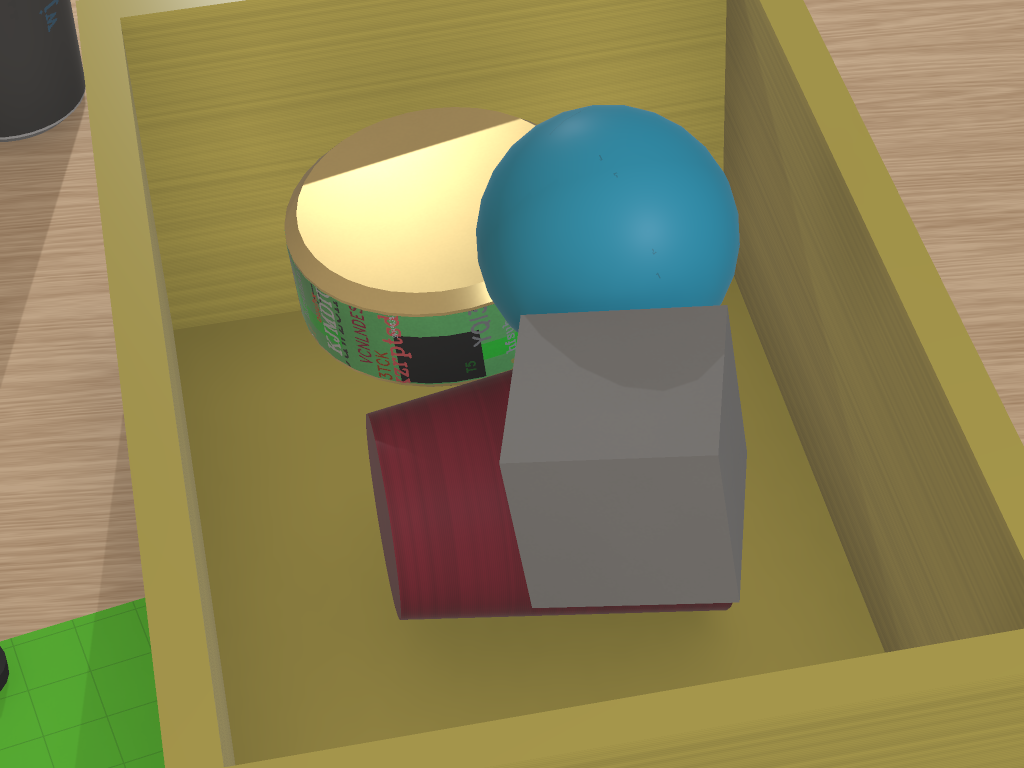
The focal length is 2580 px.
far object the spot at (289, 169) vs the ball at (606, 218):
spot at (289, 169)
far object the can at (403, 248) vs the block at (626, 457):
can
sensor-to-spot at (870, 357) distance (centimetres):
66.1
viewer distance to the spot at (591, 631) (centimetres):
70.5
